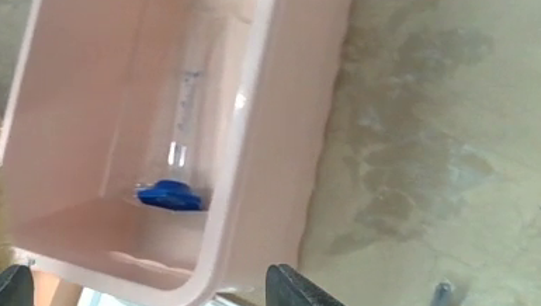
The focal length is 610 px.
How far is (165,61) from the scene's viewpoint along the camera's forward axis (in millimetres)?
551

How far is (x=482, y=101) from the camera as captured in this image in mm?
423

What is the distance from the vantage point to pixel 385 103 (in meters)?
0.453

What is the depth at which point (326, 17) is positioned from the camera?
0.429m

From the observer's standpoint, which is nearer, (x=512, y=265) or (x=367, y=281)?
(x=512, y=265)

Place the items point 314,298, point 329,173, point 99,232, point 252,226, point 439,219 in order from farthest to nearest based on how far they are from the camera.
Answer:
point 99,232, point 329,173, point 439,219, point 252,226, point 314,298

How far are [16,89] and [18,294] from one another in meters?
0.348

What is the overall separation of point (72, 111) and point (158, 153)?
90mm

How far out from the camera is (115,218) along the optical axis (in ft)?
1.674

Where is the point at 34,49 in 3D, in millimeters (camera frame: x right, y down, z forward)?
(-176, -78, 442)

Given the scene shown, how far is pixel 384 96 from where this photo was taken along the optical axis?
1.491ft

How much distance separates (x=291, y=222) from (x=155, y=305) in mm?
130

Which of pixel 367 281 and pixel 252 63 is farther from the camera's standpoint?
pixel 367 281

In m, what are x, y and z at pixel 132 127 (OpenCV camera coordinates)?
(-0.122, -0.023, 0.531)

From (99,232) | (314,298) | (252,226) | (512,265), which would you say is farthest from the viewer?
(99,232)

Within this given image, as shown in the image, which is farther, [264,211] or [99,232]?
[99,232]

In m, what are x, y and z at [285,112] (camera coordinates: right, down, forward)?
(0.008, -0.024, 0.382)

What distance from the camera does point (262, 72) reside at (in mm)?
336

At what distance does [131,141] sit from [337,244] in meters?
0.205

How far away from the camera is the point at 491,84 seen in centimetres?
42.3

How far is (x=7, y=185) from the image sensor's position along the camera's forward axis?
0.426 metres

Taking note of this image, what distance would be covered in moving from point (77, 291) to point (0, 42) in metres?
0.354

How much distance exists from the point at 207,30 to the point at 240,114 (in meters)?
0.232
